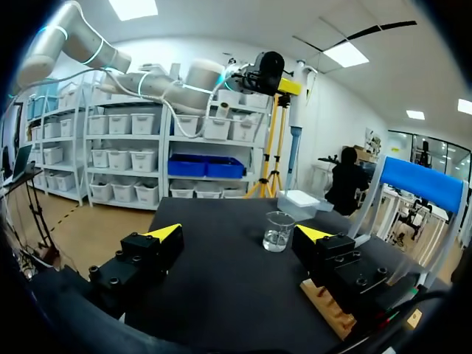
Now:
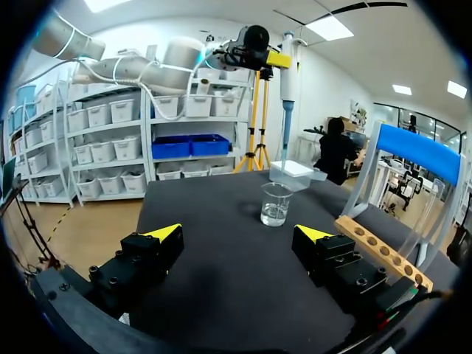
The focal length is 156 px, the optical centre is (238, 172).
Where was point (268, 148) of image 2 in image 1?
[281, 175]
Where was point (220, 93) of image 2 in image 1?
[238, 117]
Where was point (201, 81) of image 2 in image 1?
[221, 104]
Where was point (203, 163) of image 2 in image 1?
[217, 184]
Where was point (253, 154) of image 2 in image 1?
[266, 180]
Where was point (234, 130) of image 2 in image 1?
[250, 156]
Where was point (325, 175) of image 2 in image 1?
[332, 206]
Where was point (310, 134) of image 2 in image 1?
[324, 163]
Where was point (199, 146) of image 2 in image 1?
[214, 167]
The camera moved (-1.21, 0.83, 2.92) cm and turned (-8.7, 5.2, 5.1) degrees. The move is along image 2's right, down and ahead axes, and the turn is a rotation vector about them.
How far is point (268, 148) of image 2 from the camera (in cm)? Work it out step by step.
In image 1: (281, 175)
Lens distortion: small
With the camera's turn undone = (281, 175) rotated by (8.7, -5.2, -5.1) degrees = (265, 148)
Disparity in x = 265 - 268 = -3 px, too small to triangulate
Depth ≈ 258.0 cm
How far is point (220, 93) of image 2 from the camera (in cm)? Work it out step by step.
In image 1: (238, 117)
Lens distortion: too large to triangulate
Depth ≈ 149.9 cm
